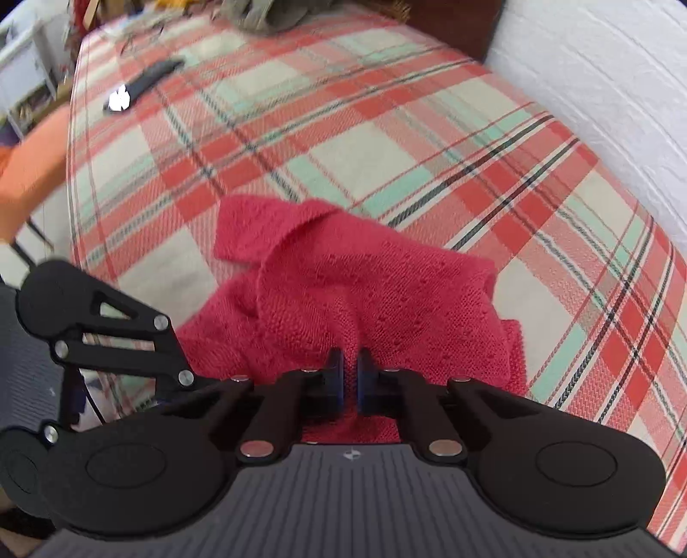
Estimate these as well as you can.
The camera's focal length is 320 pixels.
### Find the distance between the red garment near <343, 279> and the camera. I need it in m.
Estimated at 0.193 metres.

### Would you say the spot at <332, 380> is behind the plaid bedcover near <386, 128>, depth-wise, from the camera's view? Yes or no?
no

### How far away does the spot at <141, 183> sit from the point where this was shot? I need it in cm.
Close to 26.9 centimetres.

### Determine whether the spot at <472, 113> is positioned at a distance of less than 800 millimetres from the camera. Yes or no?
yes

